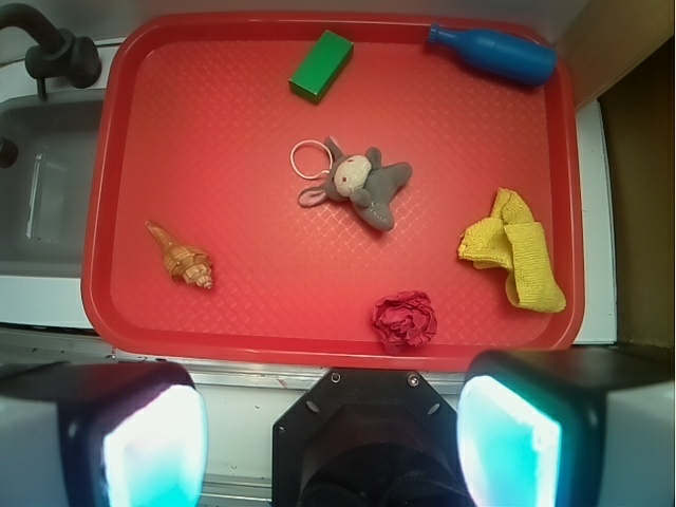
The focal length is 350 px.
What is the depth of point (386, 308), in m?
0.263
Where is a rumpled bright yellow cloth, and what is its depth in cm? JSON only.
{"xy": [513, 250], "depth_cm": 25.0}
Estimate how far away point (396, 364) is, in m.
0.267
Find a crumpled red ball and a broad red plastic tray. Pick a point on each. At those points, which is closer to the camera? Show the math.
Crumpled red ball: at (405, 320), depth ≈ 25.3 cm
Broad red plastic tray: at (211, 307), depth ≈ 28.6 cm
Depths: 25.3 < 28.6
Answer: crumpled red ball
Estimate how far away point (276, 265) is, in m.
0.290
